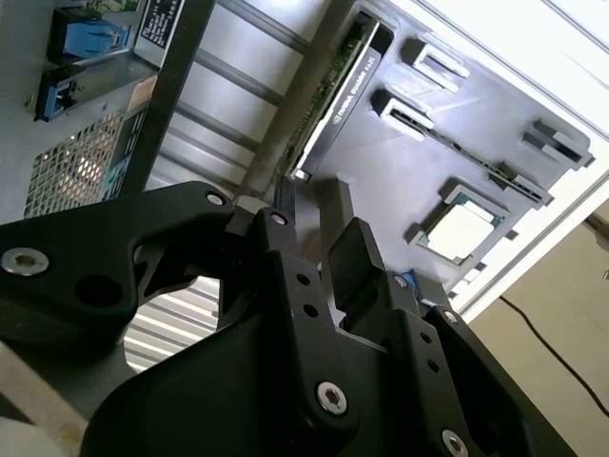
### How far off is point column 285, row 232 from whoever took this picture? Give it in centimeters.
10.6 centimeters

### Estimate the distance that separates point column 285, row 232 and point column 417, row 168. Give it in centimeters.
20.8 centimeters

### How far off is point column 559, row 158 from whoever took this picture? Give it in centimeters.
25.7 centimeters

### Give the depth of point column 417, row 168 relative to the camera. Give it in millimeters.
287 millimeters

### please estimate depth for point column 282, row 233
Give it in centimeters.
10.5 centimeters

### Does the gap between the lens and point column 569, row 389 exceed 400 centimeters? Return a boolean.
false

